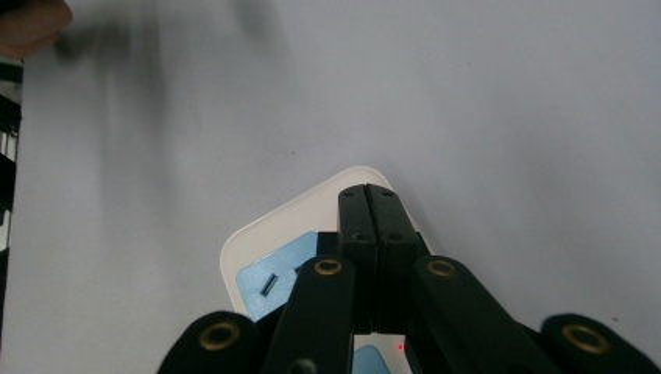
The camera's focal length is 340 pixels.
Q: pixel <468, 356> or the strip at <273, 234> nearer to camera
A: pixel <468, 356>
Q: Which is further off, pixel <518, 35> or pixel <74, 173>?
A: pixel <74, 173>
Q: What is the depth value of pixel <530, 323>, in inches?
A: 4.9 inches
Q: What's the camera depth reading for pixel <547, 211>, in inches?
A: 5.4 inches
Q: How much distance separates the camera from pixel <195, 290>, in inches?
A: 6.2 inches
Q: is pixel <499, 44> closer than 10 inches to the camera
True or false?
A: true
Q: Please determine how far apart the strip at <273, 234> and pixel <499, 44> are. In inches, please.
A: 5.7 inches
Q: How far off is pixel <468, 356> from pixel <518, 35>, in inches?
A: 6.8 inches
